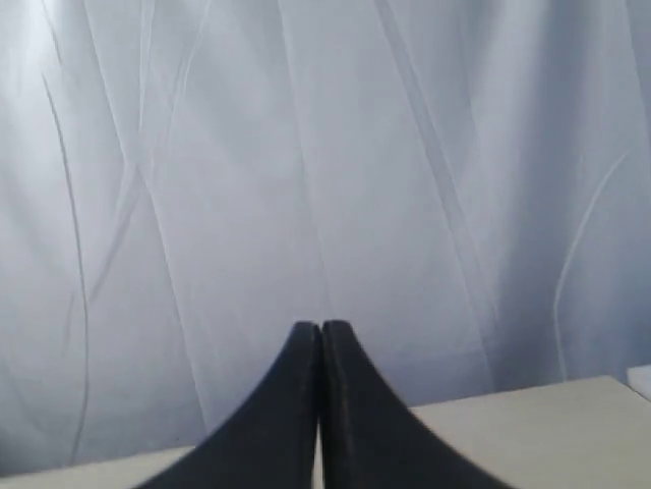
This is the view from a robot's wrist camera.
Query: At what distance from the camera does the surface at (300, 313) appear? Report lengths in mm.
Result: About 810 mm
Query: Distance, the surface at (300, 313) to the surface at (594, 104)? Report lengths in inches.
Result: About 21.6 in
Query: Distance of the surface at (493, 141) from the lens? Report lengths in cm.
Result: About 76.8 cm
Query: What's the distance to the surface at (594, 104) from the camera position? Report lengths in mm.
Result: About 755 mm
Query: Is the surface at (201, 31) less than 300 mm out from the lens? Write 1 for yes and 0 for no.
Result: 0
